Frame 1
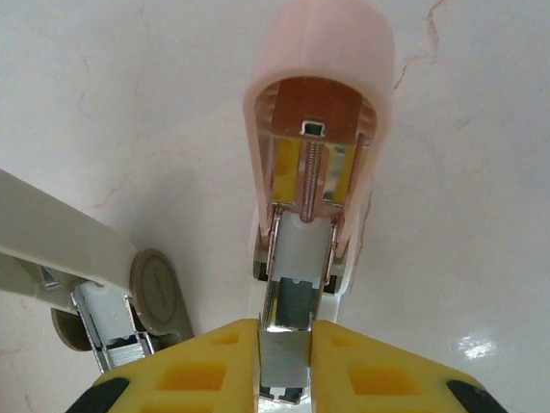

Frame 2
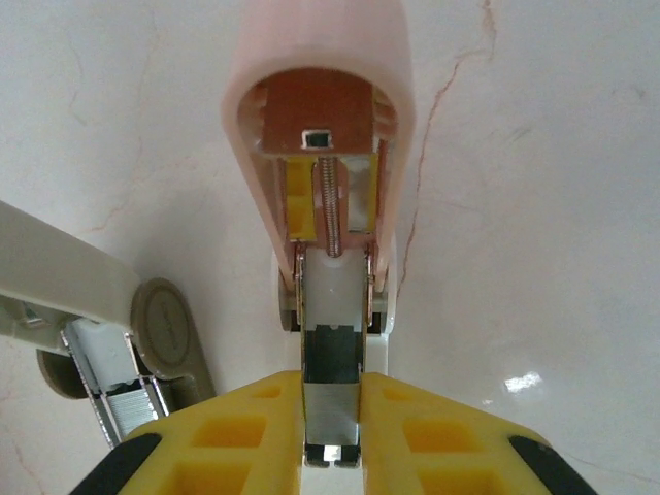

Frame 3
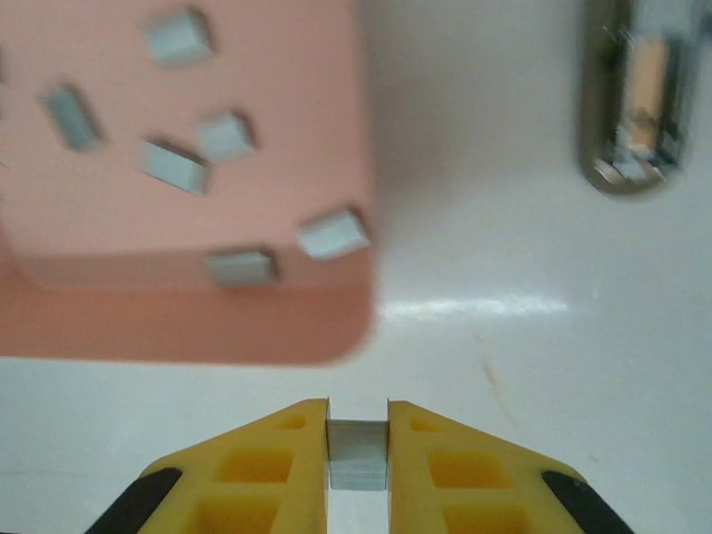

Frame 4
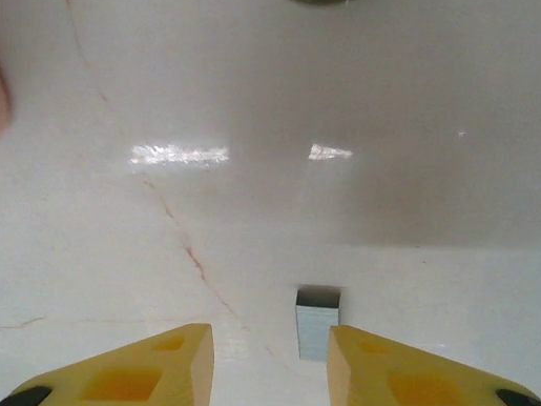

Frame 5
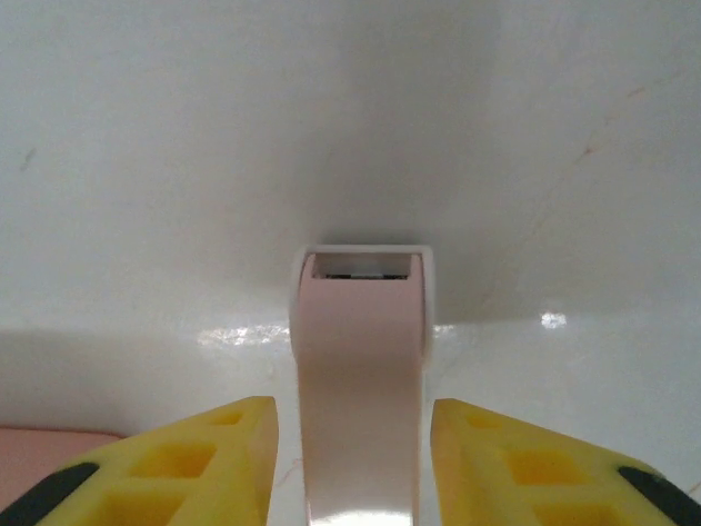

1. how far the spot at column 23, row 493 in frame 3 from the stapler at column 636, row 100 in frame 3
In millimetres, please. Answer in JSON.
{"answer_mm": 365}
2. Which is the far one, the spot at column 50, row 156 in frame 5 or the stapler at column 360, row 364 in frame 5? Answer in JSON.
{"answer": "spot at column 50, row 156 in frame 5"}
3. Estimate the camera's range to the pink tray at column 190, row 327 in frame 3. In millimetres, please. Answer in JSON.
{"answer_mm": 158}
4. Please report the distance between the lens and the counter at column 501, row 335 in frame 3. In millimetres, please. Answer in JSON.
{"answer_mm": 162}
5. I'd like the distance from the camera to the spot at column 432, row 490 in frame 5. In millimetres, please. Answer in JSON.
{"answer_mm": 135}
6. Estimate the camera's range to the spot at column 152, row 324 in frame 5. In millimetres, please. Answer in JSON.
{"answer_mm": 119}
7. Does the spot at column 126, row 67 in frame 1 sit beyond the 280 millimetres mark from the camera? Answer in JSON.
{"answer": false}
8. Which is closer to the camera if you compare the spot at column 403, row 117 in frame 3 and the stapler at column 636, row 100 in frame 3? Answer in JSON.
{"answer": "stapler at column 636, row 100 in frame 3"}
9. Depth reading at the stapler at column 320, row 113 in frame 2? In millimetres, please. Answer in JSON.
{"answer_mm": 45}
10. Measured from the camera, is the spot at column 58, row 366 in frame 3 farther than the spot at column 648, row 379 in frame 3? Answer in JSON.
{"answer": true}
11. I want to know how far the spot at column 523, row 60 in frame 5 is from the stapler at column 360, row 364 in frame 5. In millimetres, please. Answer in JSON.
{"answer_mm": 63}
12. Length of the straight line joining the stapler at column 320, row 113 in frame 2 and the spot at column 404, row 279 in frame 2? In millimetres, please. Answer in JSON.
{"answer_mm": 72}
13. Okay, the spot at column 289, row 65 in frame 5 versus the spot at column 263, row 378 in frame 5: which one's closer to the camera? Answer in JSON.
{"answer": "spot at column 289, row 65 in frame 5"}
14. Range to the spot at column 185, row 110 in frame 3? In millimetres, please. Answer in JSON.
{"answer_mm": 153}
